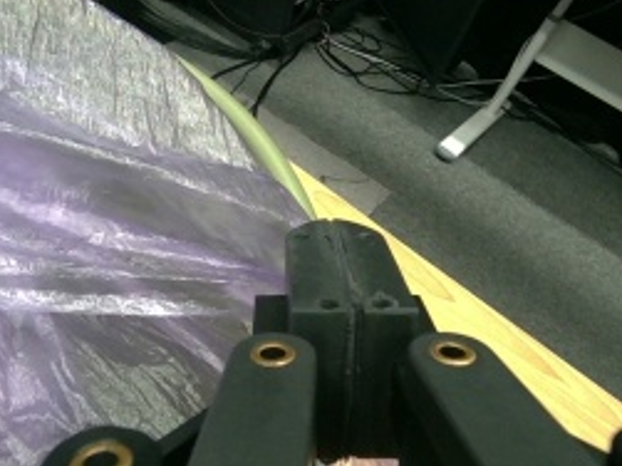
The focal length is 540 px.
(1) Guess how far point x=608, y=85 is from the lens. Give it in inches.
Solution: 66.1 in or so.
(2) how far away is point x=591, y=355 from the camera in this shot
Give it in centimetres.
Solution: It's about 133.2 cm away.
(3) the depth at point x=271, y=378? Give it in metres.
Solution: That's 0.065 m.
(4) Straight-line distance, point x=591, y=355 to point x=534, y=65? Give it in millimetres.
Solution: Somewhere around 1044 mm.
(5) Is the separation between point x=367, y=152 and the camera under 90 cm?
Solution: no
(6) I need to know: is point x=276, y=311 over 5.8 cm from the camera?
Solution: yes
